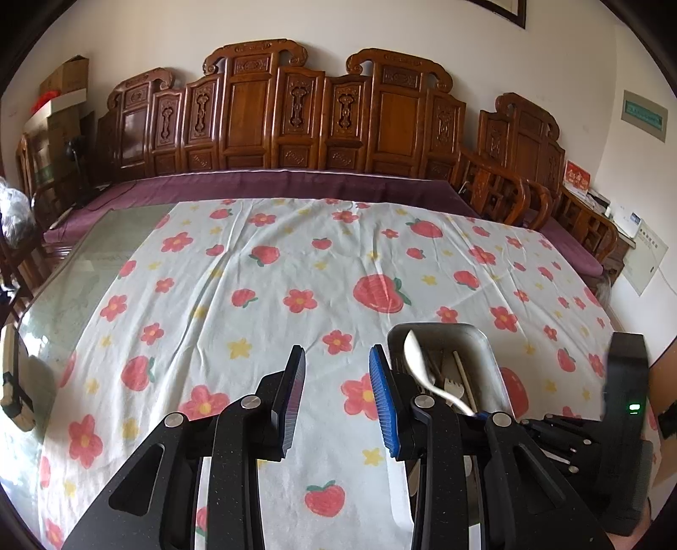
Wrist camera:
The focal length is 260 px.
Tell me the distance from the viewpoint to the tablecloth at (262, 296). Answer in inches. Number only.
13.5
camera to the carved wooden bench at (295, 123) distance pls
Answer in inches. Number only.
39.3
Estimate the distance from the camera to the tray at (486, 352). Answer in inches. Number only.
9.7
